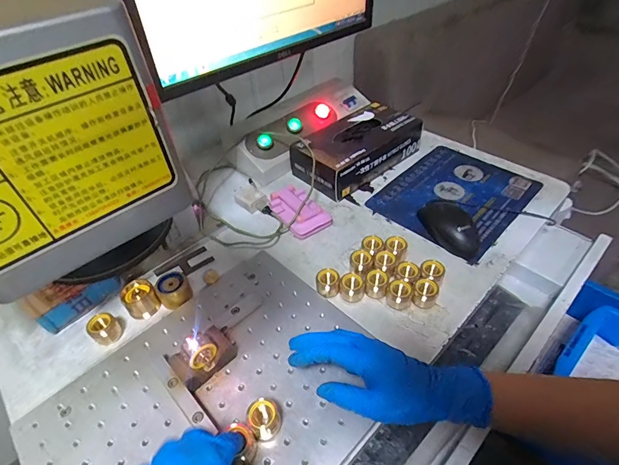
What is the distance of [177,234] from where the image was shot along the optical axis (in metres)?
0.543

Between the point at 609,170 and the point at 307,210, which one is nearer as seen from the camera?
the point at 307,210

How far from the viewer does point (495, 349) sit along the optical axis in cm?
46.9

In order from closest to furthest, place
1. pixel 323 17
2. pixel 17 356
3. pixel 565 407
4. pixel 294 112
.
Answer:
1. pixel 565 407
2. pixel 17 356
3. pixel 323 17
4. pixel 294 112

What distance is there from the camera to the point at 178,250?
0.547 meters

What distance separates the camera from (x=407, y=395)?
34.6 centimetres

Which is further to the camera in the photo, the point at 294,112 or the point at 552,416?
the point at 294,112

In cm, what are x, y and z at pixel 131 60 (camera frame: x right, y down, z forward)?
(-7.0, -6.7, 14.3)

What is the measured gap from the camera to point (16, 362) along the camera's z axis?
1.436 ft

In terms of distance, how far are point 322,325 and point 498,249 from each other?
0.279 meters

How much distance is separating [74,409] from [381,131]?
58.5 centimetres

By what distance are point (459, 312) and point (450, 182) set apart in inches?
10.13

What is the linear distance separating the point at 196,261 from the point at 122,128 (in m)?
0.401

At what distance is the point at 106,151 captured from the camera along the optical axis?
153 millimetres

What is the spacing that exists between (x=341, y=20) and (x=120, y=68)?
569mm

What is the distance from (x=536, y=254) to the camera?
1.888 ft

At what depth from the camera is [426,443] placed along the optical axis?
402 mm

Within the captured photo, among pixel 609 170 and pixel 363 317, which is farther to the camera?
pixel 609 170

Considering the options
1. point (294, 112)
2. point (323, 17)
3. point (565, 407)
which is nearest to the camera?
point (565, 407)

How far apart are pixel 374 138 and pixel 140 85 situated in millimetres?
529

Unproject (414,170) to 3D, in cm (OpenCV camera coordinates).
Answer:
(19.3, -11.4, 67.4)

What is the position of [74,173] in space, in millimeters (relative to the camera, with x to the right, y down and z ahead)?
(-96, -24, 149)

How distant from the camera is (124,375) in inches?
16.14
